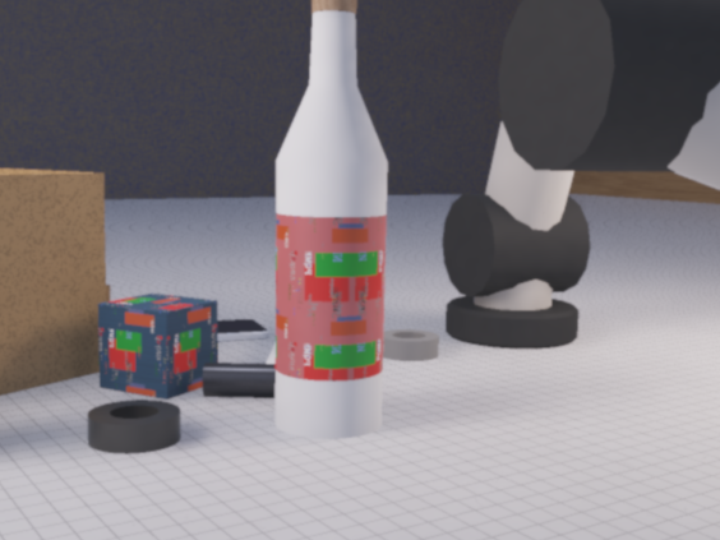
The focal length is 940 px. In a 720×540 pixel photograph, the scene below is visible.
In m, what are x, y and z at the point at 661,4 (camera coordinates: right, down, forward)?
(0.156, -0.137, 0.486)

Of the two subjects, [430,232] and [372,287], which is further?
[430,232]

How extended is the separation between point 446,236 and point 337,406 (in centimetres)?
40.4

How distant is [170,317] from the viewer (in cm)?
71.9

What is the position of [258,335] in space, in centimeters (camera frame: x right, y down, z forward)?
(-10.3, 6.6, 95.2)

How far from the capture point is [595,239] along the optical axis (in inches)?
83.31

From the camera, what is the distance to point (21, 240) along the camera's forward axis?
2.398 feet

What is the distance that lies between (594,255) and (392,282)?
56.7 cm

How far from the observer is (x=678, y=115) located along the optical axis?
0.49 m

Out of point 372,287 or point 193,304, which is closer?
point 372,287

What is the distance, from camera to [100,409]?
628 mm

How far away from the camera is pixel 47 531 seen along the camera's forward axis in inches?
18.70

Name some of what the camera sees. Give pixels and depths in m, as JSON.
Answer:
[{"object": "bottle", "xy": [331, 243], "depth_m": 0.617}, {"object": "box", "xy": [156, 344], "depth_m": 0.722}]

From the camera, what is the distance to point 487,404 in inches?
28.67

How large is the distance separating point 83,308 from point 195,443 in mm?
223

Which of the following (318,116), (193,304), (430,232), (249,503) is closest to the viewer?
(249,503)

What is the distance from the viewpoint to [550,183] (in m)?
0.92

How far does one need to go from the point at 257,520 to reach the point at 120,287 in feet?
2.75
